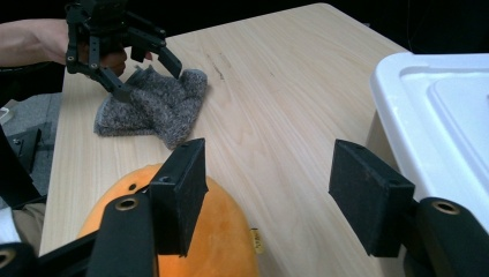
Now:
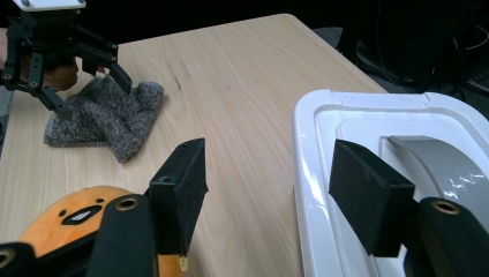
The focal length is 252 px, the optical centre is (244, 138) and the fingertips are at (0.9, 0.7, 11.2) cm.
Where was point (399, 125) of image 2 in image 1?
out of view
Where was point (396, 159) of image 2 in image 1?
out of view
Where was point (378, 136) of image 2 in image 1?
[485, 95]
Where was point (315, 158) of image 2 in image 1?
[414, 119]
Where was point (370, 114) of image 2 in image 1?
[464, 76]
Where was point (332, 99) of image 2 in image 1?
[416, 62]
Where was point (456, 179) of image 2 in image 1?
out of view
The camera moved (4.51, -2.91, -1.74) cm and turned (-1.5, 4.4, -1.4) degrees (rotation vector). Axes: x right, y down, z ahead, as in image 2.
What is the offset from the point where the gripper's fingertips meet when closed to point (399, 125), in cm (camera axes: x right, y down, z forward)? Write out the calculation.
In image 1: out of view, so can't triangulate
Estimated depth ≈ 21.6 cm
Right of the camera = (x - centre x) · depth / focal length = (399 - 244) · 21.6 / 252 = 13.3 cm
Down from the camera = (y - centre y) · depth / focal length = (125 - 138) · 21.6 / 252 = -1.1 cm
From the fingertips = (right, down, depth) - fingertips = (13.3, -1.1, 21.6) - (0.9, 0.7, 11.2) = (12.4, -1.8, 10.4) cm
Is that point where the fingertips would close? no
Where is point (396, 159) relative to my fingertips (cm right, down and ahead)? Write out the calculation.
In image 1: out of view, so can't triangulate
Estimated depth ≈ 18.0 cm
Right of the camera = (x - centre x) · depth / focal length = (396 - 244) · 18.0 / 252 = 10.9 cm
Down from the camera = (y - centre y) · depth / focal length = (159 - 138) · 18.0 / 252 = 1.5 cm
From the fingertips = (right, down, depth) - fingertips = (10.9, 1.5, 18.0) - (0.9, 0.7, 11.2) = (10.0, 0.8, 6.8) cm
Is that point where the fingertips would close? no
